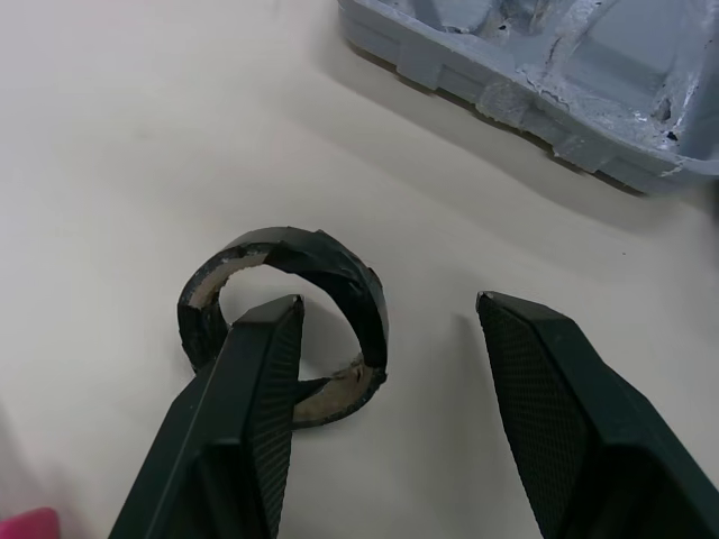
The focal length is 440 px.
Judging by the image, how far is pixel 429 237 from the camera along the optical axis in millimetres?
120

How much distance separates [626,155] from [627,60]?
1.75 inches

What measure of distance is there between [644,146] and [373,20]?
76mm

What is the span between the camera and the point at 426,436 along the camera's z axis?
96 mm

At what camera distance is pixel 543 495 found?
0.072 m

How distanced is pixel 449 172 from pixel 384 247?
0.101 feet

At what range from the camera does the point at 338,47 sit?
138 mm

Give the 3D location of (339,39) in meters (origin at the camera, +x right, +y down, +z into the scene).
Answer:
(-0.005, -0.073, 0.139)

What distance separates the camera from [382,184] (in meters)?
0.125

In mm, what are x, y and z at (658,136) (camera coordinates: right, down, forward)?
(90, -40, 129)

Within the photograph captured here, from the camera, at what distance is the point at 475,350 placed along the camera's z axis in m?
0.107

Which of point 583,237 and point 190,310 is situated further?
point 583,237

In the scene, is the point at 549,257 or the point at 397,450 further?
the point at 549,257

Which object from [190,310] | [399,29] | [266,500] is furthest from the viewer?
[399,29]

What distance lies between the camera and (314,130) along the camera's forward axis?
0.129 meters

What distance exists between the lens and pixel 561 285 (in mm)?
118

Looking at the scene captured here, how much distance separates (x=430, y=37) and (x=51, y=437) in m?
0.133

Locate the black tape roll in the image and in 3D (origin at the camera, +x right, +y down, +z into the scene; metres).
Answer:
(338, 282), at (-0.003, 0.002, 0.078)
